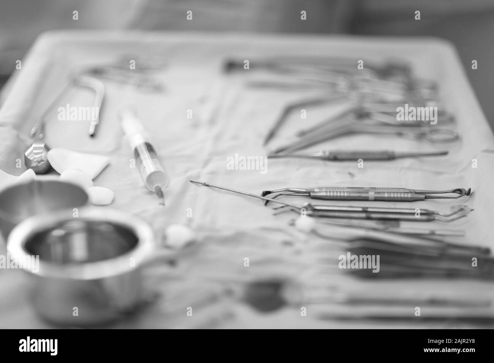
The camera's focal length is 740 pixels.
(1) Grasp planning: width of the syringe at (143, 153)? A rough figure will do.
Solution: 2 centimeters
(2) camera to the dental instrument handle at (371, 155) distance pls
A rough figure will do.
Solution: 70 centimeters
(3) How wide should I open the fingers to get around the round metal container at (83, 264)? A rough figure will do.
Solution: 9 centimeters
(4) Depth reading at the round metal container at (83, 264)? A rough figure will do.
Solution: 52 centimeters
